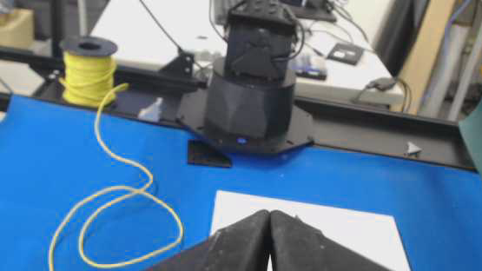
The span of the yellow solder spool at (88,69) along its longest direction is 10.3 cm.
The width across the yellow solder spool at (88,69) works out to 6.9 cm.
